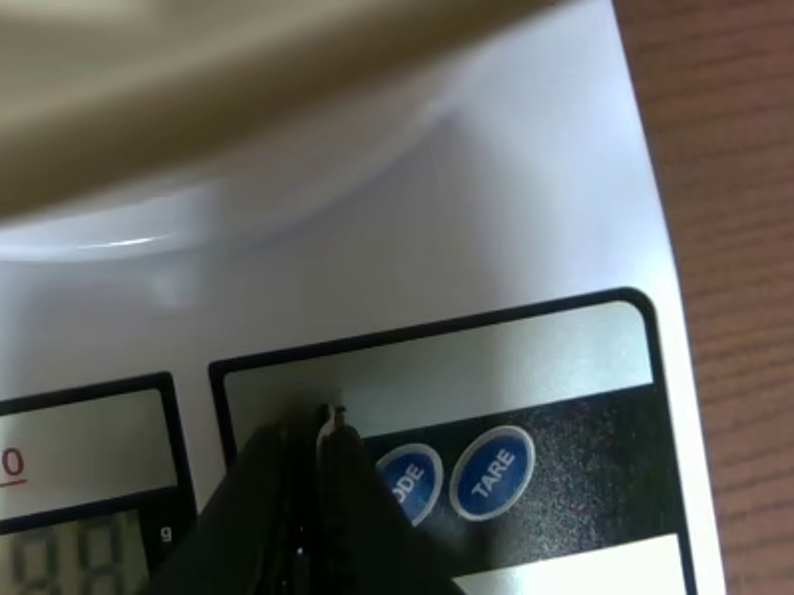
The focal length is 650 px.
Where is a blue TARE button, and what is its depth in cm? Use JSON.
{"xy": [492, 472], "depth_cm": 9.7}
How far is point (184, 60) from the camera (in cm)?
10.0
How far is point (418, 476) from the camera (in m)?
0.097
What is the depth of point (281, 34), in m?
0.101
